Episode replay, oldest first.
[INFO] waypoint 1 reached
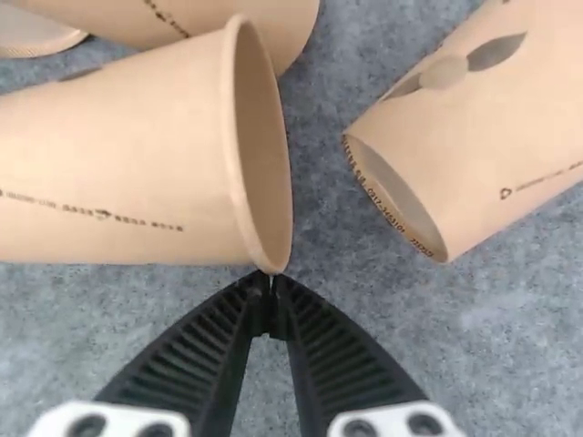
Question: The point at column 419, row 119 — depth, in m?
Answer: ~0.11 meters

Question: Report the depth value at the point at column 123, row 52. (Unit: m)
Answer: ~0.17 meters

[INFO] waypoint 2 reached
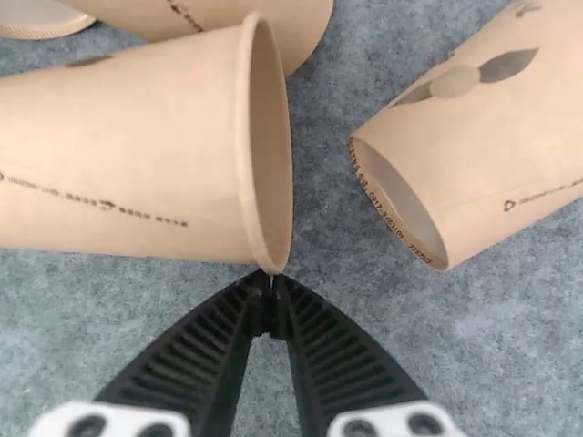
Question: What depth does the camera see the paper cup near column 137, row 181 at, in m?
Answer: ~0.09 meters

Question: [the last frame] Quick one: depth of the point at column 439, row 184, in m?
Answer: ~0.11 meters

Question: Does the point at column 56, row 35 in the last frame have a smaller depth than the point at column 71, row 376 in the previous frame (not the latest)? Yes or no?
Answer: No

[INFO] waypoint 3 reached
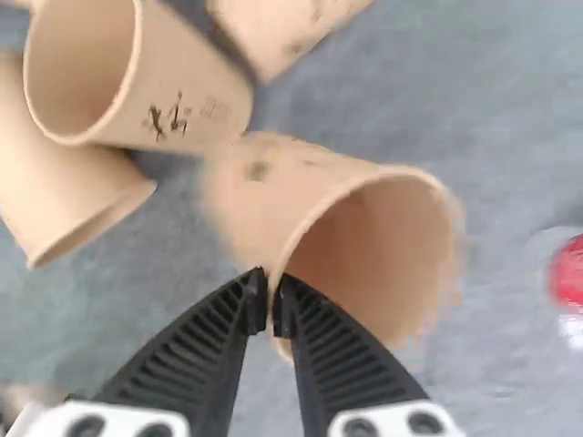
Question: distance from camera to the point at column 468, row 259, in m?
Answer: ~0.32 meters

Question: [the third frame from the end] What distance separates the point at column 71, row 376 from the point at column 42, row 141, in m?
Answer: ~0.09 meters

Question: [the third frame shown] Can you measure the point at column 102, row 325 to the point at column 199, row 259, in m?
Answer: ~0.07 meters

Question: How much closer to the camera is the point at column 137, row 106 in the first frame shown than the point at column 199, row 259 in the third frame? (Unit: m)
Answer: 0.18 meters

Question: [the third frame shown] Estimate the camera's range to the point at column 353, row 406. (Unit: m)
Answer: ~0.08 meters

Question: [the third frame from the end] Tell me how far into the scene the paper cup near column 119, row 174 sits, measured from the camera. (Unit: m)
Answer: ~0.09 meters

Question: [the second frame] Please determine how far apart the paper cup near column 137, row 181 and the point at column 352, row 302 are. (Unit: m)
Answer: ~0.09 meters

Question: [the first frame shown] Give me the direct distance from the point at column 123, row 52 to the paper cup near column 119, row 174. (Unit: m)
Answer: ~0.11 meters

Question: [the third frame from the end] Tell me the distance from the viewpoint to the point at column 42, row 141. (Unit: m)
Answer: ~0.09 meters

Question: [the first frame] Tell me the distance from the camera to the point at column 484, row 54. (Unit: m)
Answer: ~0.11 meters

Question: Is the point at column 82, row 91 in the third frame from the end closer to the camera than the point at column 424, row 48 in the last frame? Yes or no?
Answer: Yes

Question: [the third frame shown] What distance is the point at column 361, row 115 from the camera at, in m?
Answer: ~0.28 meters

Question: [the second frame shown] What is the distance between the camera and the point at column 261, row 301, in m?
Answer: ~0.12 meters

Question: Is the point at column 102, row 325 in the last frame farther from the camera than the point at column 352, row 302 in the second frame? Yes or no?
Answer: Yes

